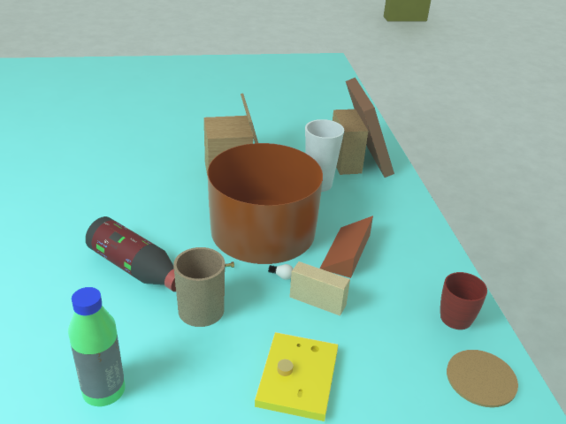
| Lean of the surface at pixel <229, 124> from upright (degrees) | 90 deg |
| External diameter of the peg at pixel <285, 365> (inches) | 0.7 inches |
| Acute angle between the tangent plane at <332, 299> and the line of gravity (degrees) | 0 deg |
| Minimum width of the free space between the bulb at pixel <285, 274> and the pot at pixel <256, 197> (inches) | 0.7 inches |
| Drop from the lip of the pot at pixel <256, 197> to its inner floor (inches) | 4.3 inches |
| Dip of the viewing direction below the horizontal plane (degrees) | 36 deg |
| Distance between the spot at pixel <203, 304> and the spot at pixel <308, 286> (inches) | 5.8 inches |
